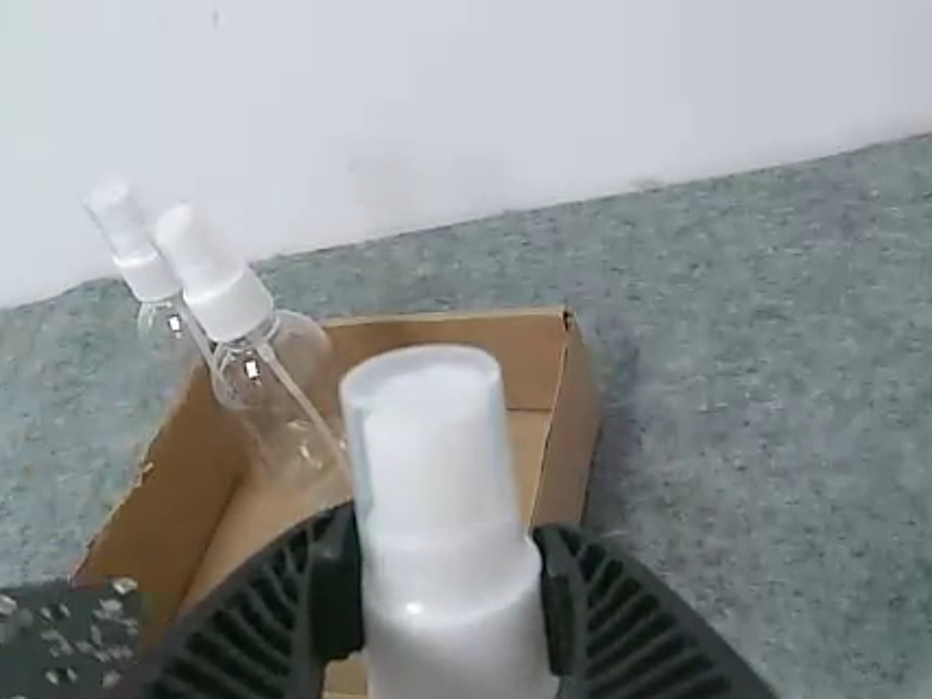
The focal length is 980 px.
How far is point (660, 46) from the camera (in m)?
0.555
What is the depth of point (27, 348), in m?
0.678
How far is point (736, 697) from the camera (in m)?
0.094
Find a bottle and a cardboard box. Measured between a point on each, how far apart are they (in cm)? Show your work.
Bottle: pixel (271, 368), depth: about 40.2 cm
Cardboard box: pixel (197, 512), depth: about 45.7 cm
Gap in the image plane: about 8.3 cm
Depth gap = 45.7 - 40.2 = 5.5 cm
Straight-line distance = sqrt(gap in the image plane^2 + depth gap^2) = sqrt(8.3^2 + 5.5^2) = 10.0 cm
